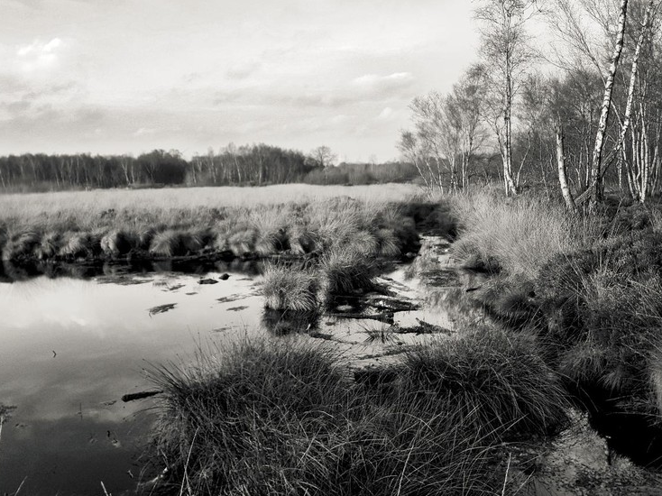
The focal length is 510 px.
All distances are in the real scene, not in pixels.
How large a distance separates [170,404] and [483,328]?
3316mm

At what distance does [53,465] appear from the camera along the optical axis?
4.30 m

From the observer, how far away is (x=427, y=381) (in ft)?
15.8

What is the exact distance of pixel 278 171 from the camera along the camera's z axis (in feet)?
199

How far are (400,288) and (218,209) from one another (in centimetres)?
1145

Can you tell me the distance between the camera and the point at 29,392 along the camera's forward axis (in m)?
5.85

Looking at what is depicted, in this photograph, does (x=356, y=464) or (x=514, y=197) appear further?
(x=514, y=197)

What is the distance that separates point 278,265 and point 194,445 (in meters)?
6.62

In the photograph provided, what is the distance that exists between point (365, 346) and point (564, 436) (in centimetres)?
261

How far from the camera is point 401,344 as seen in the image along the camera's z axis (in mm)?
5950

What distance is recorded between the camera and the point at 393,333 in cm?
719

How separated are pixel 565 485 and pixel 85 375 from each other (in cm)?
540

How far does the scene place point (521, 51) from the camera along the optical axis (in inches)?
726

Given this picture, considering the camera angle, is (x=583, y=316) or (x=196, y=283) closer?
(x=583, y=316)

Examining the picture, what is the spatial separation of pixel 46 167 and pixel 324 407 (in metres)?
57.4

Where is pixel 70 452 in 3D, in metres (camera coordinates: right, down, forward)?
(-2.29, 1.80, 4.52)

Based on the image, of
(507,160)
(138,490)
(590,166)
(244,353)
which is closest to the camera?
(138,490)

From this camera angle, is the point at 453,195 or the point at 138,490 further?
the point at 453,195

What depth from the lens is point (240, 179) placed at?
57705mm

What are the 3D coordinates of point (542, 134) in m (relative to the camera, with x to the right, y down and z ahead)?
(11.32, -6.06, 27.32)

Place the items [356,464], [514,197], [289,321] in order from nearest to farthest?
[356,464] < [289,321] < [514,197]

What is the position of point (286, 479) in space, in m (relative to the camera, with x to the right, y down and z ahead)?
(-0.27, 1.39, 3.08)

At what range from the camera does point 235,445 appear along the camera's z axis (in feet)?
12.3
